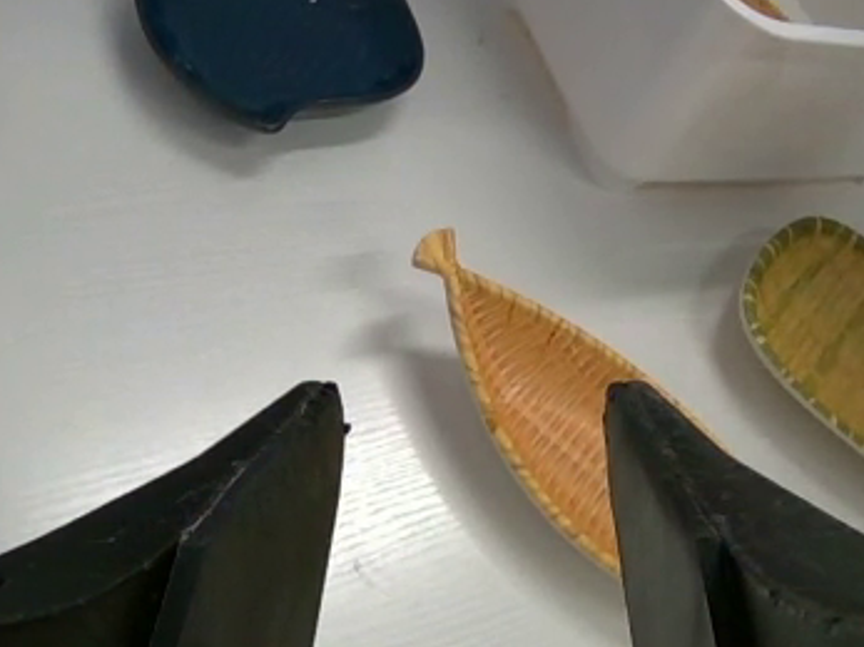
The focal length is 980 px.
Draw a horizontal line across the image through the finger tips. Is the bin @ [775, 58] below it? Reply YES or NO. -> NO
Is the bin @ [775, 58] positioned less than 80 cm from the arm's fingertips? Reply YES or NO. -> YES
